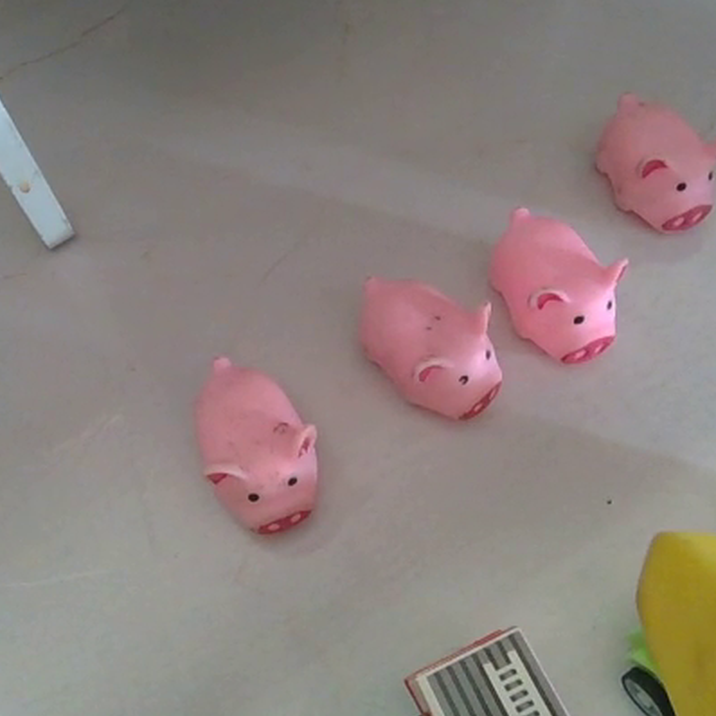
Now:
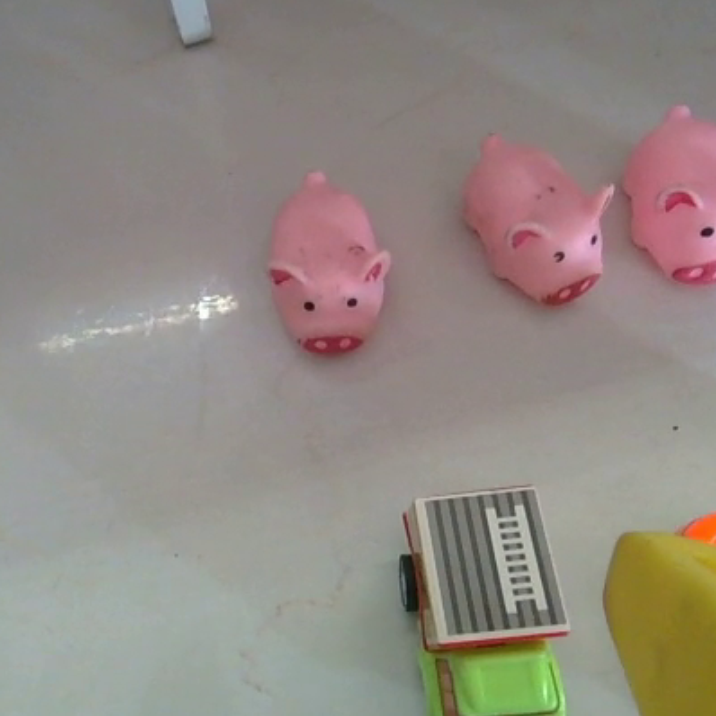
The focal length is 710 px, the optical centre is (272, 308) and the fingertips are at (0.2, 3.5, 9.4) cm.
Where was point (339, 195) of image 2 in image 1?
[249, 376]
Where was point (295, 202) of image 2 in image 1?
[209, 395]
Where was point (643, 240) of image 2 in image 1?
[526, 333]
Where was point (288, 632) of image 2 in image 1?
out of view
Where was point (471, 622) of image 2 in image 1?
out of view
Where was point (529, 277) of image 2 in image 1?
[443, 402]
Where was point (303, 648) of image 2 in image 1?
out of view
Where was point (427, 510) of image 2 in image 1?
[430, 683]
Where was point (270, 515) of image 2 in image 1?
out of view
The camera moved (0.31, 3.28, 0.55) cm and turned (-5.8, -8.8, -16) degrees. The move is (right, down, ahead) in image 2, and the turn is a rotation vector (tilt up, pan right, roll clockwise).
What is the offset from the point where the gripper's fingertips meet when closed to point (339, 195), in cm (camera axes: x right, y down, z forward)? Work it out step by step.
In image 1: (249, 376)
Lens distortion: small
Without the rotation = (249, 376) rotated by (5.8, 8.8, 16) degrees = (349, 311)
Parallax in y = 311 - 195 = 116 px
Pixels from centre = 311 - 308 = 3 px
Depth = (focal length * move down - pixels from centre * move ahead) / parallax = (710 * 3.28 - 3 * 0.55) / 116 = (2328.8 - 1.65) / 116 = 2327.15 / 116 = 20.1 cm
Right of the camera = (x - centre x) * depth / focal length = (339 - 272) * 20.1 / 710 = 1.9 cm
Down from the camera = (y - centre y) * depth / focal length = (195 - 308) * 20.1 / 710 = -3.2 cm
Offset = (right, down, depth) - fingertips = (1.9, -3.2, 20.1) - (0.2, 3.5, 9.4) = (1.7, -6.7, 10.7) cm
Between the fingers? no
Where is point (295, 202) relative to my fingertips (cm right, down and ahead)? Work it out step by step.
In image 1: (209, 395)
Lens distortion: small
Without the rotation = (209, 395) rotated by (5.8, 8.8, 16) degrees = (306, 318)
Parallax in y = 318 - 202 = 116 px
Pixels from centre = 318 - 308 = 10 px
Depth = (focal length * move down - pixels from centre * move ahead) / parallax = (710 * 3.28 - 10 * 0.55) / 116 = (2328.8 - 5.5) / 116 = 2323.3 / 116 = 20.0 cm
Right of the camera = (x - centre x) * depth / focal length = (295 - 272) * 20.0 / 710 = 0.6 cm
Down from the camera = (y - centre y) * depth / focal length = (202 - 308) * 20.0 / 710 = -3.0 cm
Offset = (right, down, depth) - fingertips = (0.6, -3.0, 20.0) - (0.2, 3.5, 9.4) = (0.4, -6.5, 10.6) cm
Between the fingers? no
